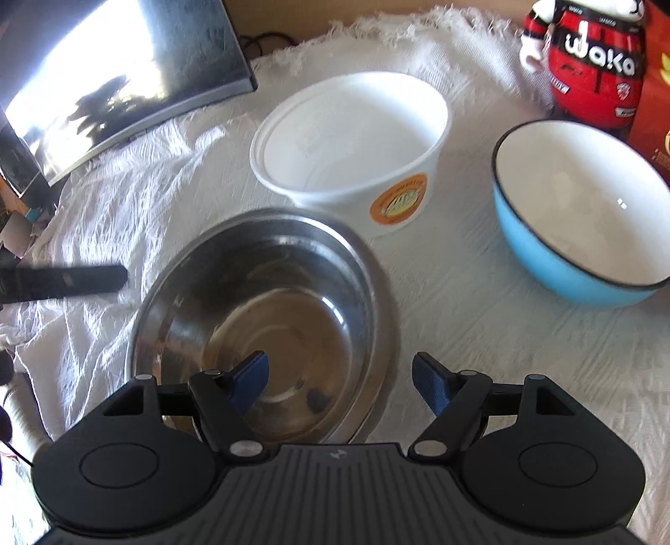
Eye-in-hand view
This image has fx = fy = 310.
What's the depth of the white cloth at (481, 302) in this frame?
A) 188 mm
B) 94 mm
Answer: A
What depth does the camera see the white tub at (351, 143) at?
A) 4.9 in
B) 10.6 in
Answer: B
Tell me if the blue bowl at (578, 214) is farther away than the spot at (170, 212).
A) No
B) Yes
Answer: A
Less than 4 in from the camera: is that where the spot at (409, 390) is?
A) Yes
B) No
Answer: B
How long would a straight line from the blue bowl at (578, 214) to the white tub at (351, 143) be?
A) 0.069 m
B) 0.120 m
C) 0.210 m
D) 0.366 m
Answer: C
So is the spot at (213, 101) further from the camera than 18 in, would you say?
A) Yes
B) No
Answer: B
